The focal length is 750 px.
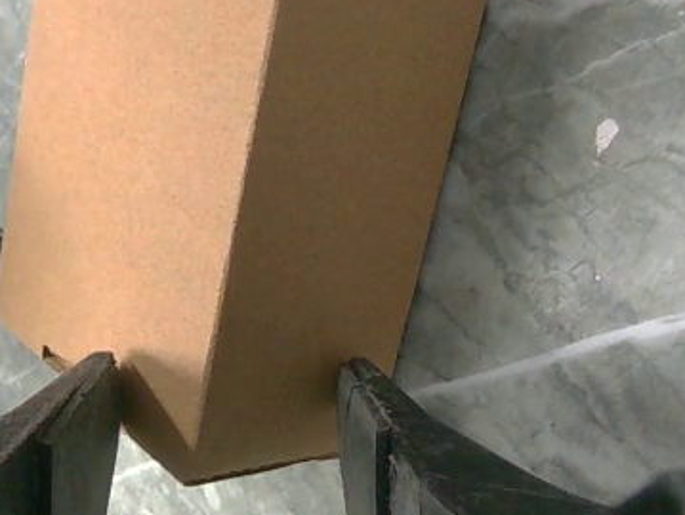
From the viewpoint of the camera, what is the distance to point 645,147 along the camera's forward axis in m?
0.131

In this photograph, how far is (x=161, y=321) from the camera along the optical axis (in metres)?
0.136

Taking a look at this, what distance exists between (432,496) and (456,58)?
0.095 metres

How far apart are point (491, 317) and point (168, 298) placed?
0.062 metres

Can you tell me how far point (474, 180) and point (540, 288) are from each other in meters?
0.026

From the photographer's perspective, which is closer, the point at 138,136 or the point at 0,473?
the point at 0,473

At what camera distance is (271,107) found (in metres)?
0.121

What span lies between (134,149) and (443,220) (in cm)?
6.4

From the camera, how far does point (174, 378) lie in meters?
0.134

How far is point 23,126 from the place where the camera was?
0.178 m

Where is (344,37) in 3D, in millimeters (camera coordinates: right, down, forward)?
(0, -37, 127)

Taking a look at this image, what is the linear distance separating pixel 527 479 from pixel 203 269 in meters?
0.067

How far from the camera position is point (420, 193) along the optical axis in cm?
15.0

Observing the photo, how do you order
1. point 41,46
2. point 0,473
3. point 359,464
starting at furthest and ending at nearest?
point 41,46 → point 359,464 → point 0,473

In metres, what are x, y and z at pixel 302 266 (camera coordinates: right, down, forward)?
(-0.007, 0.002, 0.135)

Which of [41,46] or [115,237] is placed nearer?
[115,237]

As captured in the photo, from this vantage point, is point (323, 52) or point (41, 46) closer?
point (323, 52)

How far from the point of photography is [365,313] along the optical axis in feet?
0.489

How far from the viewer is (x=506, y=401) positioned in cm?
14.7

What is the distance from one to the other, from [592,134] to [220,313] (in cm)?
7.2

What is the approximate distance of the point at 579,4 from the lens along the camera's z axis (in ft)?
0.455

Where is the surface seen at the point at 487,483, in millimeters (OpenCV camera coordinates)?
(15, 24, 81)

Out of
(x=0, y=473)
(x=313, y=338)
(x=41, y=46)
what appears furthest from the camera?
(x=41, y=46)
